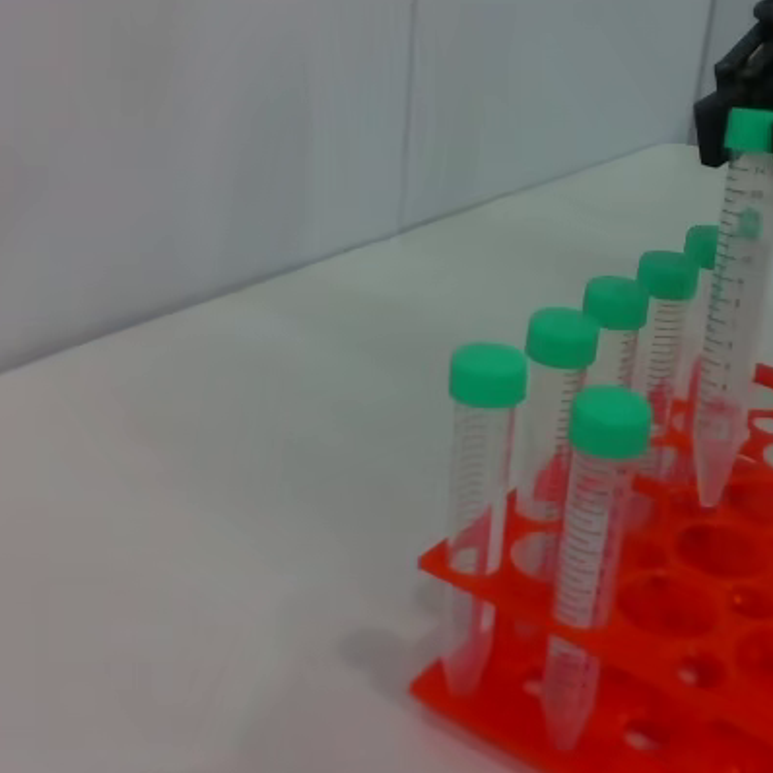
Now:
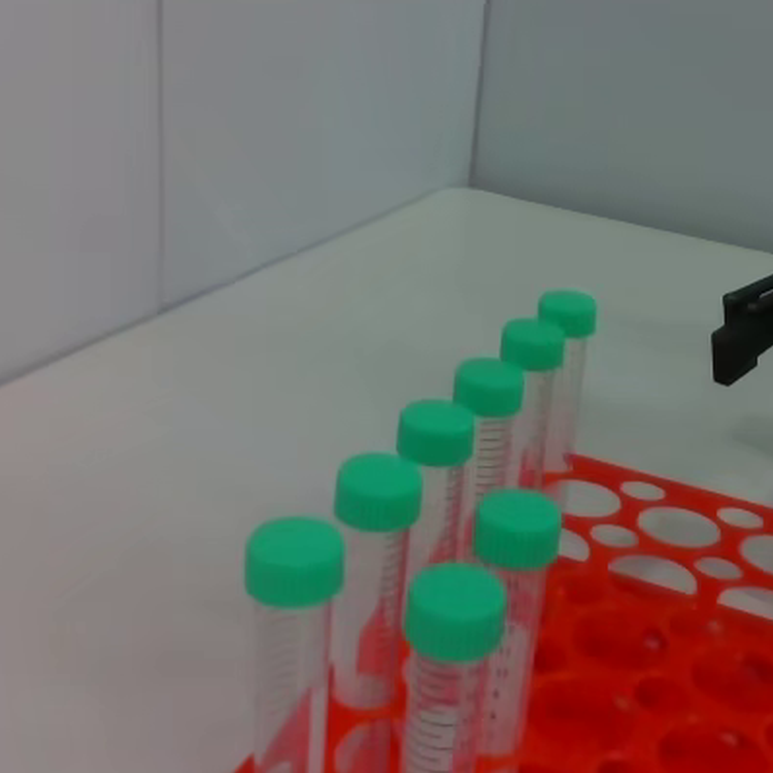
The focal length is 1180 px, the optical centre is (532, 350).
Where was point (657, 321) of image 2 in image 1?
out of view
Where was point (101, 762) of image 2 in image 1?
[328, 559]
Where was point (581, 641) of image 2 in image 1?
[731, 502]
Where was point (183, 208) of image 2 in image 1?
[424, 139]
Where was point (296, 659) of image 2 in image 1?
[483, 454]
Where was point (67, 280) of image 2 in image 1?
[323, 193]
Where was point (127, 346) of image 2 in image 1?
[368, 256]
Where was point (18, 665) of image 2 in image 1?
[268, 483]
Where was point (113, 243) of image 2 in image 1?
[363, 165]
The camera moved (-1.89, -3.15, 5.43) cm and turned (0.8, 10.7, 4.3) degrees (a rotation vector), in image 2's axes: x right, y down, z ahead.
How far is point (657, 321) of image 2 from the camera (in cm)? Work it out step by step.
Same point in image 1: out of view, so can't triangulate
Depth by eye ≈ 75.1 cm
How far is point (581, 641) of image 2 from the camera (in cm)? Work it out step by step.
Same point in image 1: (731, 502)
Lens distortion: small
With the camera's turn undone = (731, 502) rotated by (-0.8, -10.7, -4.3) degrees = (520, 510)
Parallax in y = 510 - 641 = -131 px
Pixels from centre = 510 - 350 = 160 px
Depth = (focal length × move down - pixels from centre × move ahead) / parallax = (1180 × (-3.15) - 160 × 5.43) / (-131) = (-3717 - 868.8) / (-131) = -4585.8 / (-131) = 35.0 cm
